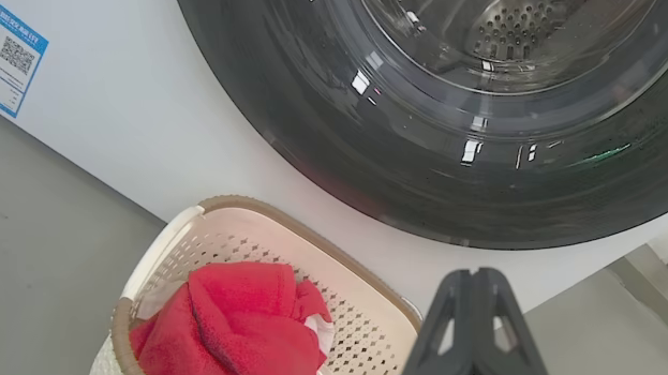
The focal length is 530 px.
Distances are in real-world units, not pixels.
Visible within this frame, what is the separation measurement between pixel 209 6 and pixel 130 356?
0.877ft

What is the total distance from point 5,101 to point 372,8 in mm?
383

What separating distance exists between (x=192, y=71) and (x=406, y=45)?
0.20 meters

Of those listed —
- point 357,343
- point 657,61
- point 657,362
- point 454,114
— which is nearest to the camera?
point 657,61

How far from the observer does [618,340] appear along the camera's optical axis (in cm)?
126.7

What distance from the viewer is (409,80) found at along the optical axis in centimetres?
50.2

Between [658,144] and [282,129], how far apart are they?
330 millimetres

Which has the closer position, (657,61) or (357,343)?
(657,61)

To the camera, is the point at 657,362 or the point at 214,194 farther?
the point at 657,362

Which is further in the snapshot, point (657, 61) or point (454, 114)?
point (454, 114)

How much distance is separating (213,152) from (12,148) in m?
0.22

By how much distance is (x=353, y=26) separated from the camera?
1.572 feet

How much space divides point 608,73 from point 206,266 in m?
0.41

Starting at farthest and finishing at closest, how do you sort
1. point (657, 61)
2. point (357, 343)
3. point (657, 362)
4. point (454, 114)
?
point (657, 362) → point (357, 343) → point (454, 114) → point (657, 61)

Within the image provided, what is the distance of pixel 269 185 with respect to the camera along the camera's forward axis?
0.58 m

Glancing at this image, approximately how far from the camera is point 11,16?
0.56 m

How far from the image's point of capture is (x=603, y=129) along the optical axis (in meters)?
0.42

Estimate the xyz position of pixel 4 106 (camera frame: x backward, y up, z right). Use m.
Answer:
(-0.619, 0.078, -0.320)

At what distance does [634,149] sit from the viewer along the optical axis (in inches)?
16.22

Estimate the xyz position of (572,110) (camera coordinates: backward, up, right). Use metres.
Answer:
(-0.466, 0.075, 0.222)

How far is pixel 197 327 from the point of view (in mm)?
478

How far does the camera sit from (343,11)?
1.561 ft

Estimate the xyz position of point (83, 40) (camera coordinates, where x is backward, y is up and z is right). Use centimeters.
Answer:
(-54.6, 13.0, -21.7)
